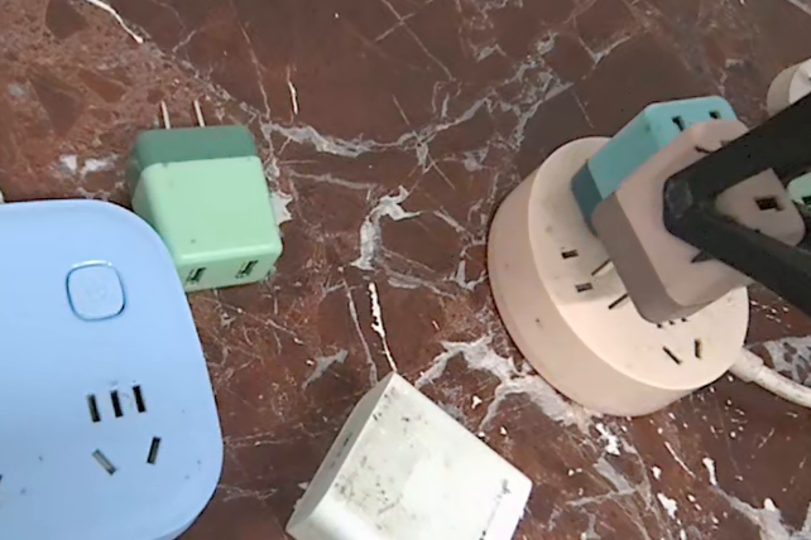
1. An arm moving in from the image's left side grabs the first object it reaches horizontally. Which is it, the blue square power strip seen at (x=4, y=405) or the pink plug seen at (x=639, y=251)?
the blue square power strip
2. After swapping the positions of the pink plug seen at (x=639, y=251) and the blue square power strip seen at (x=4, y=405) in an editor, which side of the pink plug seen at (x=639, y=251) is the blue square power strip seen at (x=4, y=405) on, left or right?
right
